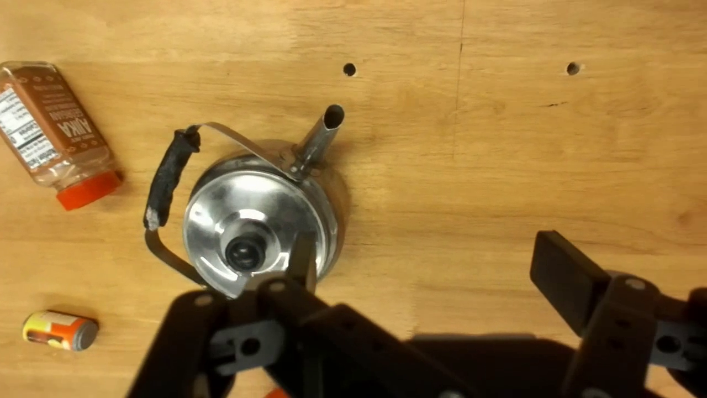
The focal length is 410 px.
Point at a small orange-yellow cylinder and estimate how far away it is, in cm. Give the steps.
Position in the image: (59, 330)
Opposite edges: (57, 347), (63, 313)
Apparent size = sqrt((63 - 57)^2 + (347 - 313)^2) = 35 px
Actual size: about 3.0 cm
Distance from the camera = focal length * actual size / apparent size = 410 * 3.0 / 35 = 35.1 cm
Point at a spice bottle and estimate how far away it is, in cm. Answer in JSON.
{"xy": [55, 121], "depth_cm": 28.3}
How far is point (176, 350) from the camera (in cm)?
8.8
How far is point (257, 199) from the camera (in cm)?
23.8
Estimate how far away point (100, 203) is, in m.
0.341
